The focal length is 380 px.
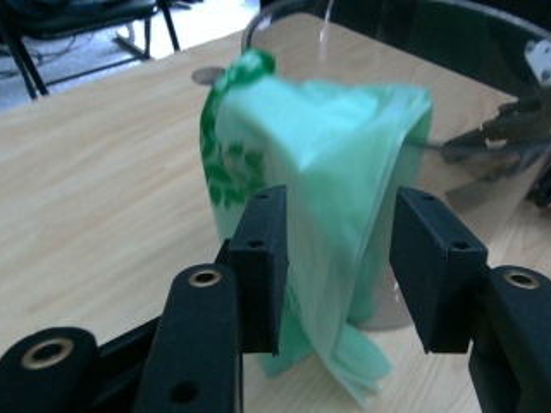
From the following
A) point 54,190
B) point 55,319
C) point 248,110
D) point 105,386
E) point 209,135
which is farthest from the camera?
point 54,190

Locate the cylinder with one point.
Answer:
(500, 95)

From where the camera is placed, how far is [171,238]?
0.295 m

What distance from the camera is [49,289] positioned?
264 mm

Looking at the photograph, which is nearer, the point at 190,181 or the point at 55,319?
the point at 55,319

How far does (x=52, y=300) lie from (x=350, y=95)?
0.235 metres

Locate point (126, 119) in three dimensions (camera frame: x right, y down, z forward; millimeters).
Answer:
(-154, -91, 403)

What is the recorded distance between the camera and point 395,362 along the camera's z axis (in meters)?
0.227

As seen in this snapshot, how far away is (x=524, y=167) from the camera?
5.10 inches

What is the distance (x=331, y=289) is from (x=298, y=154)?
5.5cm

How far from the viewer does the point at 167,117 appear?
0.405 m

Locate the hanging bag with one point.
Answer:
[321, 147]

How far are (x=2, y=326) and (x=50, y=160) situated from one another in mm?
163

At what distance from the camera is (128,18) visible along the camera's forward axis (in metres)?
1.098

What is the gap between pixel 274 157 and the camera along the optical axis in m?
0.141

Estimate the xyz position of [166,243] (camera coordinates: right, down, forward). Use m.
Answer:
(-0.082, 0.028, 0.291)

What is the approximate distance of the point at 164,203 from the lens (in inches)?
12.57

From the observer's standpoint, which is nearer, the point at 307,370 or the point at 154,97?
the point at 307,370

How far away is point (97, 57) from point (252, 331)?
78.87 inches
